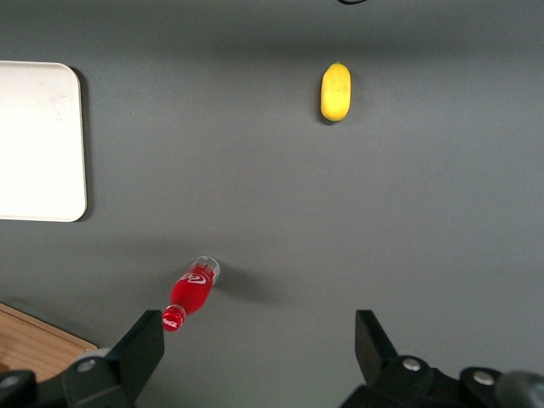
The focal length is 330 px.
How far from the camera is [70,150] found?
570mm

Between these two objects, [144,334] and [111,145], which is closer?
[144,334]

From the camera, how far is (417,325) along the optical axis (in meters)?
0.617

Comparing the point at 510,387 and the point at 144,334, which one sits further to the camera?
the point at 144,334

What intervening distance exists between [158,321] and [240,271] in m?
0.467

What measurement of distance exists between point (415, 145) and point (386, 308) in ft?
0.989

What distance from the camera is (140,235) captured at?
59.4 cm

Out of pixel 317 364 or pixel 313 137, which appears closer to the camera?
pixel 313 137

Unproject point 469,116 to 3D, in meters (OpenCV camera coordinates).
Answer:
(0.331, -0.150, 0.555)

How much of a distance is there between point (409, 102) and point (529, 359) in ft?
1.795

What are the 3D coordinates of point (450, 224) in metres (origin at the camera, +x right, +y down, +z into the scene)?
(0.313, 0.037, 0.585)

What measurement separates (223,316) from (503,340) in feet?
1.764

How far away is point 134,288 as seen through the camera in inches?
24.06

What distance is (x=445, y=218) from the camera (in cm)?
58.3

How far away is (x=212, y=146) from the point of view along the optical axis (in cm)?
56.7

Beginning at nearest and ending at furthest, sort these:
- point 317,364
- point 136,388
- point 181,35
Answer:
point 136,388 → point 181,35 → point 317,364

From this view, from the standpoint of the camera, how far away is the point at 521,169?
0.568 m

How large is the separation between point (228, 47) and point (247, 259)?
1.206ft

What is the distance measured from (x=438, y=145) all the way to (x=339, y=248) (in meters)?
0.247

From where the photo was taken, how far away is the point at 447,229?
0.586 metres

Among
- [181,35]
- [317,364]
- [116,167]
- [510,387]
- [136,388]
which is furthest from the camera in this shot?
[317,364]

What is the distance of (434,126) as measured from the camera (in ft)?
1.829

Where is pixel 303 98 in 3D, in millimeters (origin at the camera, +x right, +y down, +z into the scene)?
(47, -179, 552)
